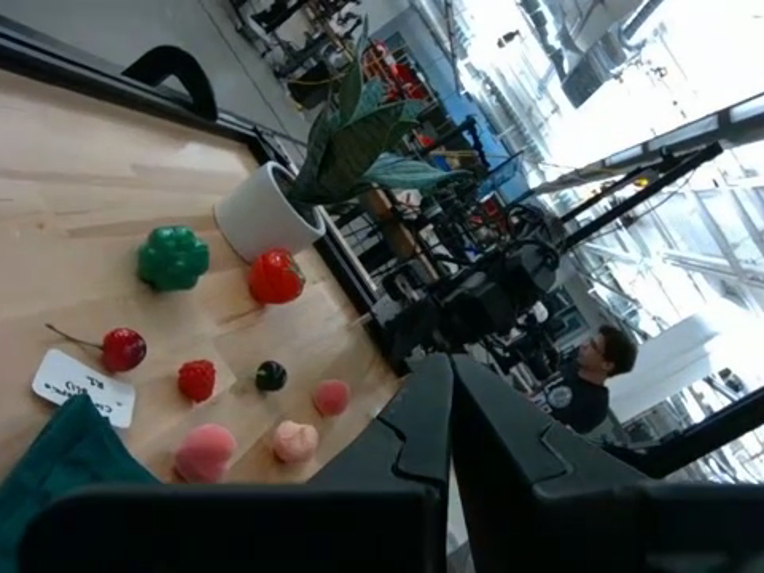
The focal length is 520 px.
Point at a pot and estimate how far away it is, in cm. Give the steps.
Location: (260, 222)
Edges: (241, 185), (296, 251)
Size in the image = √((296 − 241)² + (251 − 185)²) = 86 px
Physical size ≈ 8.7 cm
Depth = focal length × physical size / size in the image = 520 × 8.7 / 86 = 52.6 cm
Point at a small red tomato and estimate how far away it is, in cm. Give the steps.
Location: (274, 276)
Edges: (250, 290), (298, 266)
Size in the image = √((298 − 250)² + (290 − 266)²) = 54 px
Physical size ≈ 5.3 cm
Depth = focal length × physical size / size in the image = 520 × 5.3 / 54 = 51.0 cm
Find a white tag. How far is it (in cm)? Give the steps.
Location: (66, 379)
Edges: (40, 368), (131, 413)
Size in the image = √((131 − 40)² + (413 − 368)²) = 102 px
Physical size ≈ 5.0 cm
Depth = focal length × physical size / size in the image = 520 × 5.0 / 102 = 25.5 cm
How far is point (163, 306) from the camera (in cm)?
36.8
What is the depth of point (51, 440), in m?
0.218
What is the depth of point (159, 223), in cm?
42.9
